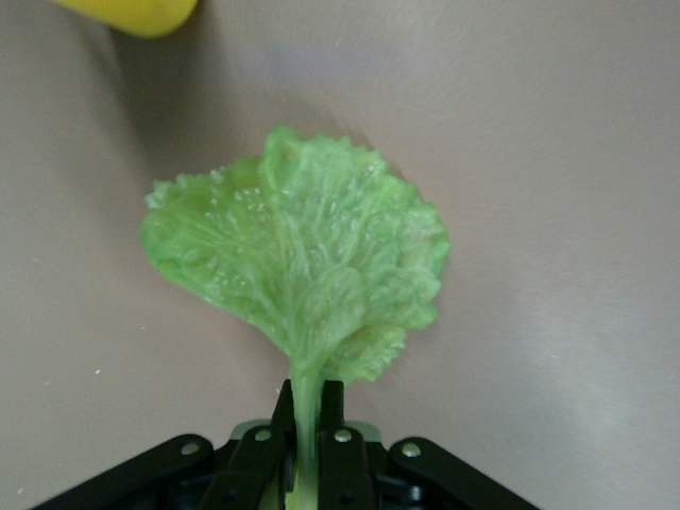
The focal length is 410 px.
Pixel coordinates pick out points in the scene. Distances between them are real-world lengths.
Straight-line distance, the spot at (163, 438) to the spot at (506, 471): 17.5 centimeters.
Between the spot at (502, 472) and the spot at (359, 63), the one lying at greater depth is the spot at (502, 472).
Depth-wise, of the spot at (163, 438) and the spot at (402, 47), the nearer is the spot at (402, 47).
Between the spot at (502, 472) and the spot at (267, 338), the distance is 12.8 centimeters.
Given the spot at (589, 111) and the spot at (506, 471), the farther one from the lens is the spot at (506, 471).
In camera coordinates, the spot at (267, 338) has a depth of 19.3 centimeters.
